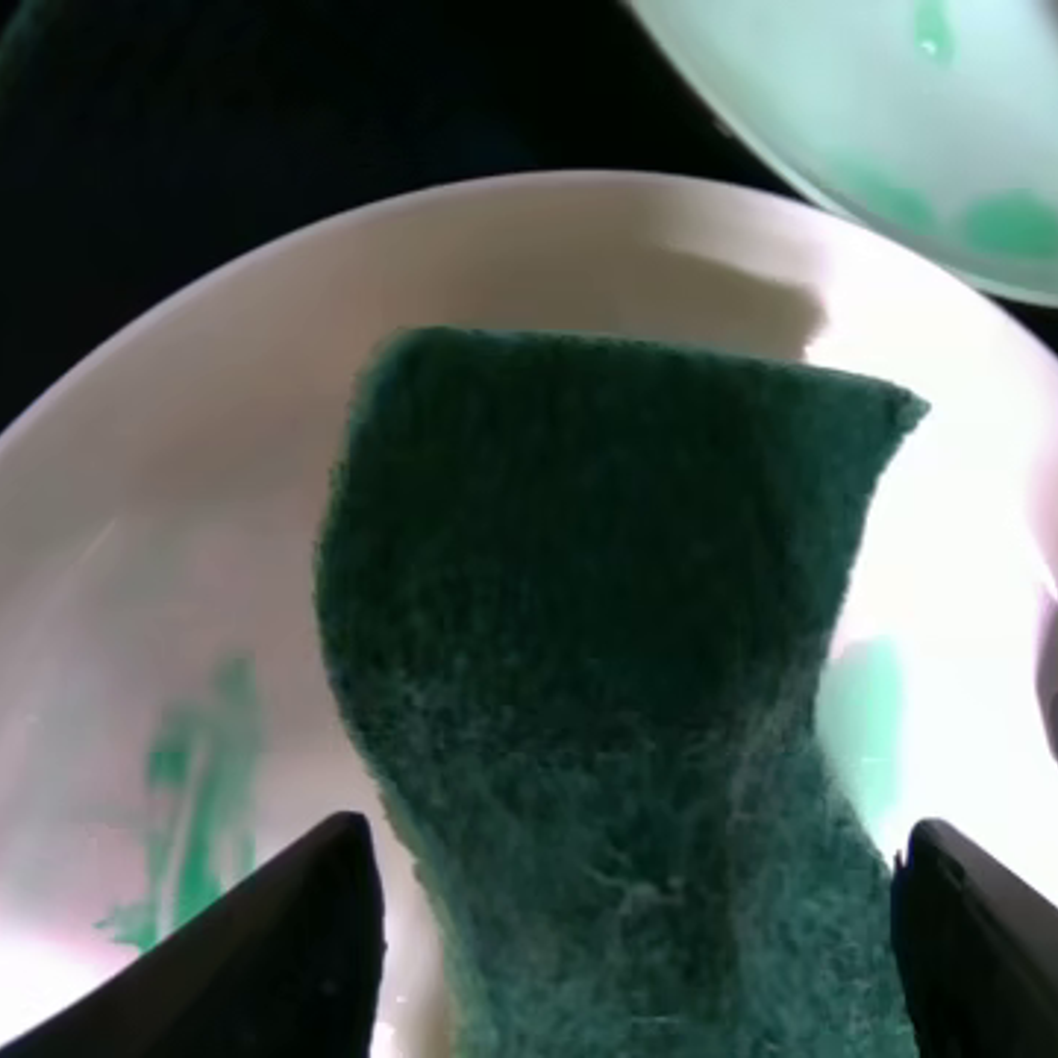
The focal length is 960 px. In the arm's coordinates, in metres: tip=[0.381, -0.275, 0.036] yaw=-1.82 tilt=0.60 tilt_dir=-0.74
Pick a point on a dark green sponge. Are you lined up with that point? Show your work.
Dark green sponge: pixel (603, 677)
Going straight down, the gripper lands at: (624, 862)
Offset right in the picture ≈ -0.003 m
Offset up in the picture ≈ 0.019 m
Picture right, in the arm's axes = (cos(yaw), sin(yaw)) = (cos(-1.82), sin(-1.82)) = (-0.247, -0.969)
Picture up, in the arm's axes = (-sin(yaw), cos(yaw)) = (0.969, -0.247)
Move = offset right × picture right + offset up × picture up = -0.003 × (-0.247, -0.969) + 0.019 × (0.969, -0.247) = (0.019, -0.002) m
Goal = tip + move = (0.381, -0.275) + (0.019, -0.002) = (0.400, -0.277) m
Distance to move = √(0.019² + (-0.002)²) = 0.019 m
Lined up (within 0.02 m)? 0.019 < 0.02, so yes
